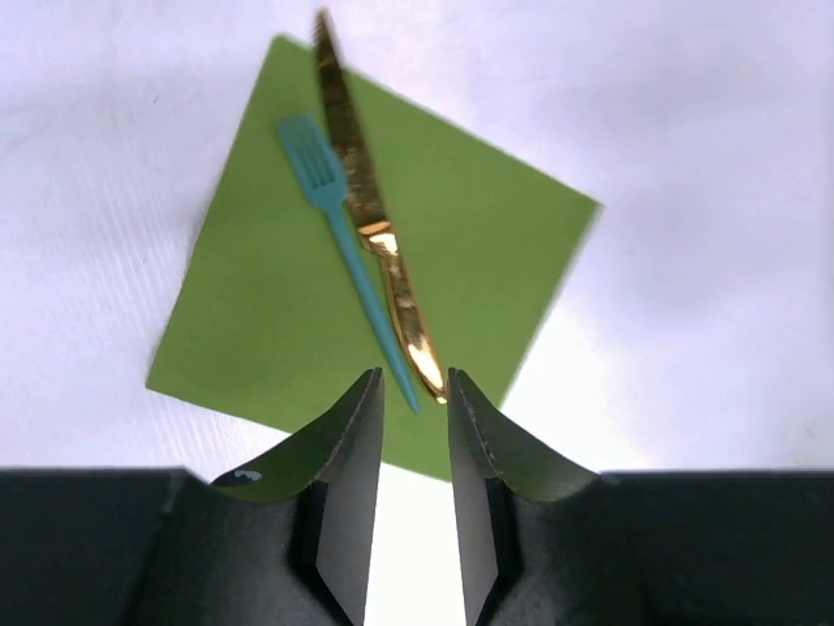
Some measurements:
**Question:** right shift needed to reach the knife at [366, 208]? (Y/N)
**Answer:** N

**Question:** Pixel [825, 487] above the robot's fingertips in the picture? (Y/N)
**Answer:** N

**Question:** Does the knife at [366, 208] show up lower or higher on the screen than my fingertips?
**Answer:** higher

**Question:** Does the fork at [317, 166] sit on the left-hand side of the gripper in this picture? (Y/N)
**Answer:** Y

